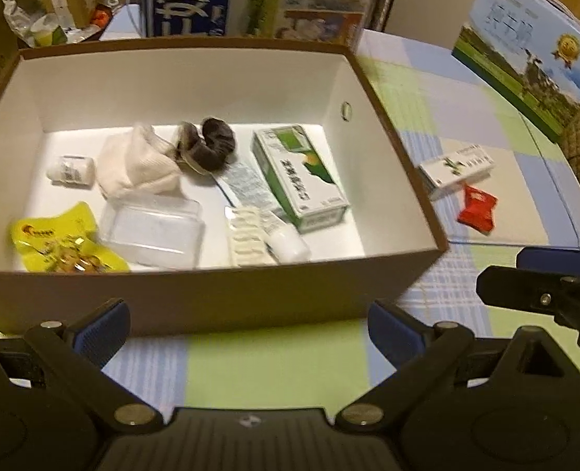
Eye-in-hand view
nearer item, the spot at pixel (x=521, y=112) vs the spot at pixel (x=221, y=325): spot at pixel (x=221, y=325)
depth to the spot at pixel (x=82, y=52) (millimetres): 305
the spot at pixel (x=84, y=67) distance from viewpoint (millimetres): 321
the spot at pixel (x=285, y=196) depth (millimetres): 361
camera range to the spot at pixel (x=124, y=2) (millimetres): 1329
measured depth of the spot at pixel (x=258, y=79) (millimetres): 386
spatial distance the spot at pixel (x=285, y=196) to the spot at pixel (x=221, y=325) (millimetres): 136
